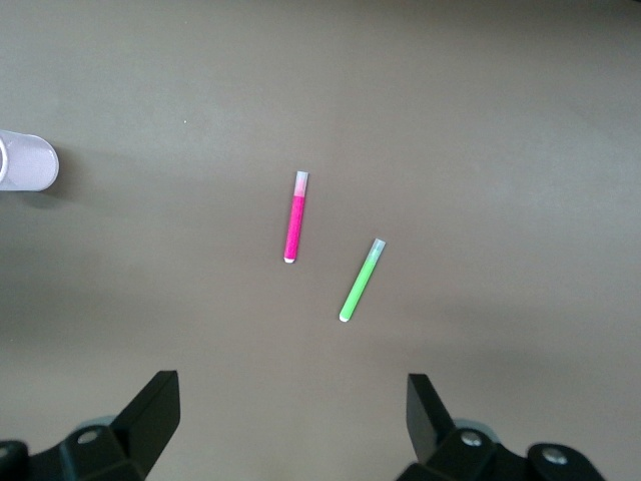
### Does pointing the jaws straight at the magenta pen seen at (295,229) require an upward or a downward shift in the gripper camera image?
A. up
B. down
A.

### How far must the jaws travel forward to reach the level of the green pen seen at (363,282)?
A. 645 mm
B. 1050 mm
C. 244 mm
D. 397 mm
D.

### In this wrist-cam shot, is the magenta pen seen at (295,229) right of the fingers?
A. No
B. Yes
A.

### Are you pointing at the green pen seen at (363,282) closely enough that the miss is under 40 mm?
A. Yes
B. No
B.

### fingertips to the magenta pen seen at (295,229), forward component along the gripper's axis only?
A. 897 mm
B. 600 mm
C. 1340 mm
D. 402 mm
D.

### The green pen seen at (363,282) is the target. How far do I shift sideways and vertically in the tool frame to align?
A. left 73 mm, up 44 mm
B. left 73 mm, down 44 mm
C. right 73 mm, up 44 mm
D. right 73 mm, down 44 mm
D.

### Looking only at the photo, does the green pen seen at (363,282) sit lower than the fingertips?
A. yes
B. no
B.

